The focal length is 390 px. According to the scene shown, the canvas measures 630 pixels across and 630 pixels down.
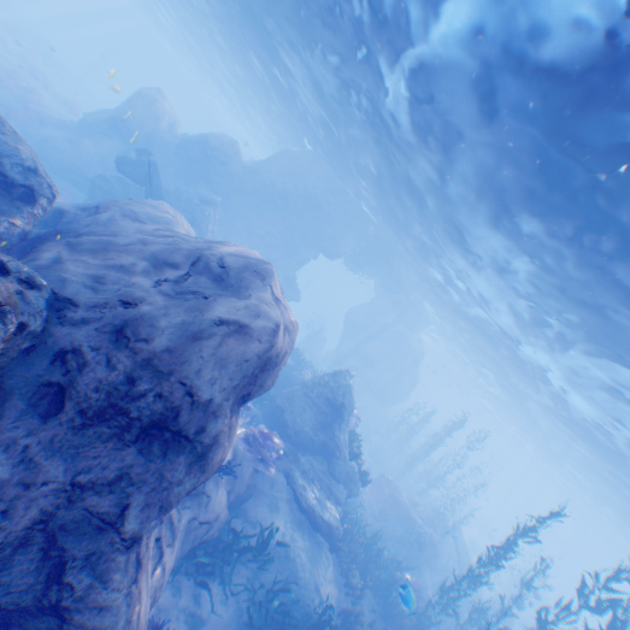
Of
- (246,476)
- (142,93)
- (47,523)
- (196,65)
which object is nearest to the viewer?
(47,523)

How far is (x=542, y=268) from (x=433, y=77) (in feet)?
25.3

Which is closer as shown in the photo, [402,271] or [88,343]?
[88,343]

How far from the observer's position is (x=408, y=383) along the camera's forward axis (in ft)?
129

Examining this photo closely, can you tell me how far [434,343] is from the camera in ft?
172

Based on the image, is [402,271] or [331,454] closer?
[331,454]

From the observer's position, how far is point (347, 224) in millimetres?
30806

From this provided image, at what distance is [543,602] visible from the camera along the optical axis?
39.1 m

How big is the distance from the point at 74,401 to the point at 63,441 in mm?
465

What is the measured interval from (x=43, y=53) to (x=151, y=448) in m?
52.7

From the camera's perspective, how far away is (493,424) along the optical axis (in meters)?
65.1

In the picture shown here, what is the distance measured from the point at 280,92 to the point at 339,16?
44.7ft

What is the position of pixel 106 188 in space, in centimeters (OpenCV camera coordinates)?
(-1057, -648, 1952)

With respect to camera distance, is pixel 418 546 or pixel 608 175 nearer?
pixel 608 175

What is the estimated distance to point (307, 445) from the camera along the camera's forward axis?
15379 mm

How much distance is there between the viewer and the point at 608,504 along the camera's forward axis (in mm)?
34729

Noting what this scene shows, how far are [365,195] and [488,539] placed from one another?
146 feet

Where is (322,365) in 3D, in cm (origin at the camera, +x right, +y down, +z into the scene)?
(79, 509, 3997)

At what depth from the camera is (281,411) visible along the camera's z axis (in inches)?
626

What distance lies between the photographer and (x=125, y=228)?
797cm

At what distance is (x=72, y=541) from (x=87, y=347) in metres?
2.28

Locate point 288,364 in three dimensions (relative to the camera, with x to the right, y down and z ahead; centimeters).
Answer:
(-159, 294, 2374)

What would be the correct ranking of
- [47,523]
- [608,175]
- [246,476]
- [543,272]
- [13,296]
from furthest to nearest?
[543,272]
[246,476]
[608,175]
[47,523]
[13,296]
